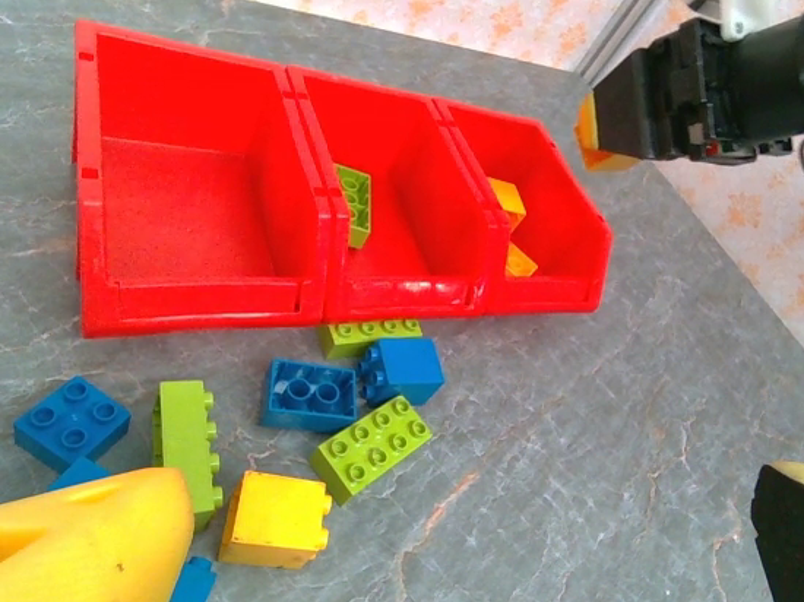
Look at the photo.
With image rows numbered from the top starting at zero, is the row number of the blue brick at [76, 423] larger than that of the yellow square brick at [274, 529]?
Answer:
no
Which side of the blue brick at [76, 423] is the midpoint between the blue brick at [76, 423] and the yellow square brick at [274, 529], left or right?
Answer:
right
If x-coordinates increased from the right edge toward the left edge, would the blue brick at [76, 423] have a higher x-coordinate than the yellow square brick at [274, 529]?
Answer:
yes
